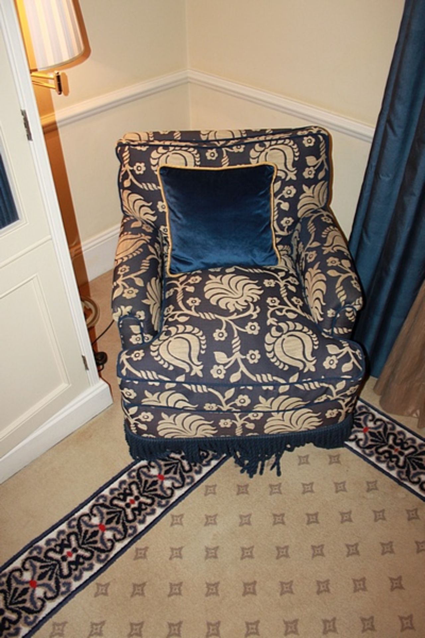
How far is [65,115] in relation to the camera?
6.86 ft

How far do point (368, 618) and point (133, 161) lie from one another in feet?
5.31

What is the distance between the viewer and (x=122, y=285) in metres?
1.62

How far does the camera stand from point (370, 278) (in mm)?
1971

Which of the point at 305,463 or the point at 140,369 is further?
the point at 305,463

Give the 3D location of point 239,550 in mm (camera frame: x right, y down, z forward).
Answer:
(85, 723, 1626)

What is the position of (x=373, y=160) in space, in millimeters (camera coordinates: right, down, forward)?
(548, -538, 1766)

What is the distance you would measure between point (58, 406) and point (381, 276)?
124cm

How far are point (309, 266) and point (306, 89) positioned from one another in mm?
841

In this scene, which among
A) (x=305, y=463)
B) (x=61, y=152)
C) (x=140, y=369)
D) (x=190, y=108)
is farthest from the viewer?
(x=190, y=108)

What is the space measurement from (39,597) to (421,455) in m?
1.34

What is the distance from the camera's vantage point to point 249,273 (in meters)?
1.79

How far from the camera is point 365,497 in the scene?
174 cm

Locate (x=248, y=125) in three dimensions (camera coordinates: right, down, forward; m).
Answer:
(0.17, -0.89, 2.41)

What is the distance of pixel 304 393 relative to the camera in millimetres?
1580

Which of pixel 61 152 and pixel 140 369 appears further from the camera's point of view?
pixel 61 152

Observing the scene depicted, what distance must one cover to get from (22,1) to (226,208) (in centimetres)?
84

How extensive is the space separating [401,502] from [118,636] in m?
0.98

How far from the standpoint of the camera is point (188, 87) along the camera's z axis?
2.53 meters

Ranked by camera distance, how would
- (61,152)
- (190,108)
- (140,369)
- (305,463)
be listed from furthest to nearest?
(190,108) > (61,152) > (305,463) > (140,369)

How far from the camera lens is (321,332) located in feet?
5.31

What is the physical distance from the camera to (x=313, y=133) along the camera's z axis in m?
1.85

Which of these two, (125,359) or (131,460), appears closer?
(125,359)
